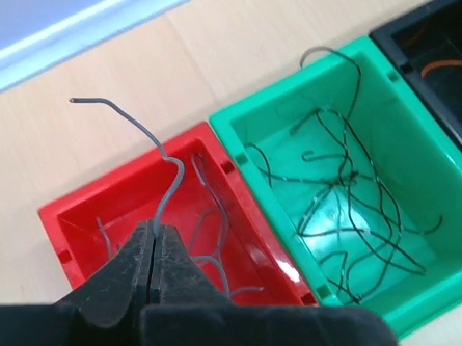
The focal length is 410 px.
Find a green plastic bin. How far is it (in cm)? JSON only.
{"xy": [447, 222], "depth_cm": 26.5}
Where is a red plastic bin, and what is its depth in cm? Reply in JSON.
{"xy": [123, 198], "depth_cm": 27.9}
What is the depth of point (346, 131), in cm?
31.9
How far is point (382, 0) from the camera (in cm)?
35.8
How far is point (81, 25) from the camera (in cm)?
38.1
